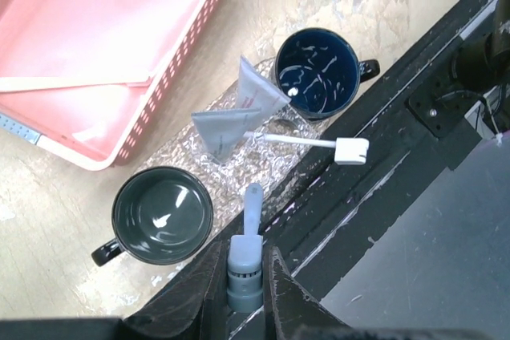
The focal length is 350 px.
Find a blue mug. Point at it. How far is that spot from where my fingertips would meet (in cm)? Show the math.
Where the fingertips would meet: pixel (248, 251), depth ~ 14.8 cm
Blue mug: pixel (319, 70), depth ~ 39.6 cm
Forward = object depth - fingertip depth = 39.6 - 14.8 = 24.8 cm
Right of the fingertips ~ 6.9 cm
Down from the fingertips ~ -16.7 cm
Distance = sqrt(forward**2 + right**2 + down**2) = sqrt(24.8**2 + 6.9**2 + (-16.7)**2) = 30.7 cm
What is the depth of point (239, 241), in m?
0.13
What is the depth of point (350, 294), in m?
0.43
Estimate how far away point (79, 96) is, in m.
0.39
